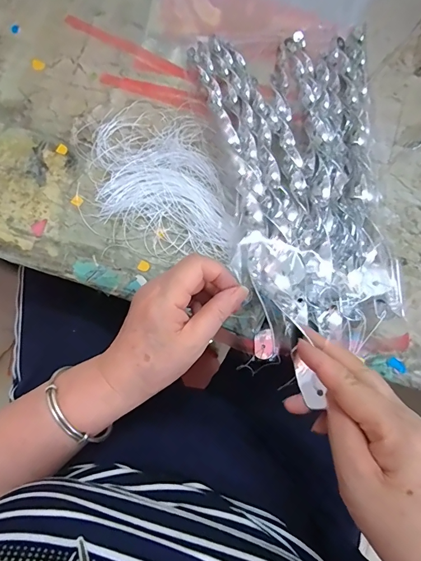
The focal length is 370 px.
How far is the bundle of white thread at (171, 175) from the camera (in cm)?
38.7
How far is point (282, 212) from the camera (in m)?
0.341
